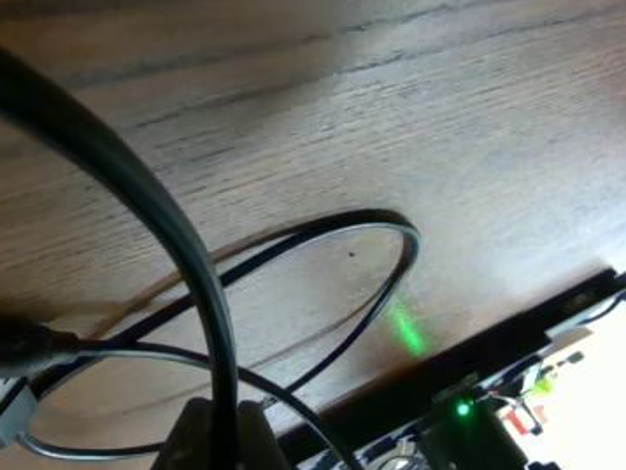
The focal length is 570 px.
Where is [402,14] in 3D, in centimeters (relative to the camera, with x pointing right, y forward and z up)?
(1.4, 9.5, 3.6)

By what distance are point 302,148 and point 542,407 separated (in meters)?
3.011

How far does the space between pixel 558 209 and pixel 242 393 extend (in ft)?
0.500

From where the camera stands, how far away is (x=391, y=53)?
102 millimetres

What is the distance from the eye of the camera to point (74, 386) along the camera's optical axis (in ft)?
0.469

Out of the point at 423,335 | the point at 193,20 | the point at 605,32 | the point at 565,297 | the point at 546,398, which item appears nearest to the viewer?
the point at 193,20

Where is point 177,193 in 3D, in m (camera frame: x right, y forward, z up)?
(-0.024, 0.101, 0.007)

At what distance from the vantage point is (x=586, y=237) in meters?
0.337

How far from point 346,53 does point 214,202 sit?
37 mm

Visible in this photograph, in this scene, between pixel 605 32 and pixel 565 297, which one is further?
pixel 565 297

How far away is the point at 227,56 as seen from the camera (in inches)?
3.18

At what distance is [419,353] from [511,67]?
0.272 metres

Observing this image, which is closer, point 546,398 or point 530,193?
point 530,193

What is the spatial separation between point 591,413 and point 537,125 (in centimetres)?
295.1

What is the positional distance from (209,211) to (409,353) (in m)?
0.269

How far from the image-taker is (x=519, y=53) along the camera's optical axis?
126 millimetres

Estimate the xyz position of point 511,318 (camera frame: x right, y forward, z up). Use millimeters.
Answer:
(147, 451, -63)

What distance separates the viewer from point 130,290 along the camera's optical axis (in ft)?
0.390

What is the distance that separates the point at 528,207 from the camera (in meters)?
0.227

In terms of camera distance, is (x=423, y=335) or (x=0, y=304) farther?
(x=423, y=335)

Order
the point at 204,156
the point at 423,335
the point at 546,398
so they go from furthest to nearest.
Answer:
the point at 546,398, the point at 423,335, the point at 204,156

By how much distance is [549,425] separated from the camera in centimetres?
278.0

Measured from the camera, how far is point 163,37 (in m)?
0.072
